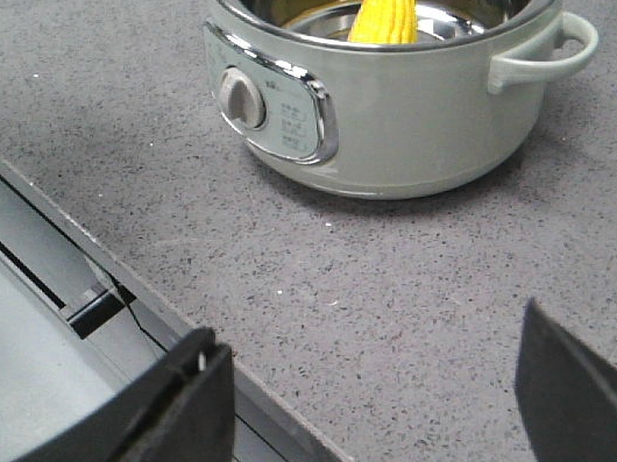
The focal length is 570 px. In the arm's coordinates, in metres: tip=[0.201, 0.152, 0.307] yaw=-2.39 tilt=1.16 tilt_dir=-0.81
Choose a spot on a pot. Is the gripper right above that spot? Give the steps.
Pot: pixel (399, 115)
Going straight down, the gripper lands: below the picture
Offset right in the picture ≈ 0.017 m
Offset up in the picture ≈ 0.216 m
Picture right, in the arm's axes = (cos(yaw), sin(yaw)) = (cos(-2.39), sin(-2.39)) = (-0.731, -0.683)
Picture up, in the arm's axes = (-sin(yaw), cos(yaw)) = (0.683, -0.731)
Move = offset right × picture right + offset up × picture up = 0.017 × (-0.731, -0.683) + 0.216 × (0.683, -0.731) = (0.135, -0.170) m
Goal = tip + move = (0.201, 0.152) + (0.135, -0.170) = (0.336, -0.018) m
Length of the move = √(0.135² + (-0.170)²) = 0.217 m
Lined up (within 0.02 m)? 0.217 ≥ 0.02, so no
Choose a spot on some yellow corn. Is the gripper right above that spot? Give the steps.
Yellow corn: pixel (385, 12)
Going straight down, the gripper lands: below the picture
Offset right in the picture ≈ 0.013 m
Offset up in the picture ≈ 0.337 m
Picture right, in the arm's axes = (cos(yaw), sin(yaw)) = (cos(-2.39), sin(-2.39)) = (-0.731, -0.683)
Picture up, in the arm's axes = (-sin(yaw), cos(yaw)) = (0.683, -0.731)
Move = offset right × picture right + offset up × picture up = 0.013 × (-0.731, -0.683) + 0.337 × (0.683, -0.731) = (0.221, -0.255) m
Goal = tip + move = (0.201, 0.152) + (0.221, -0.255) = (0.422, -0.103) m
Length of the move = √(0.221² + (-0.255)²) = 0.337 m
Lined up (within 0.02 m)? 0.337 ≥ 0.02, so no
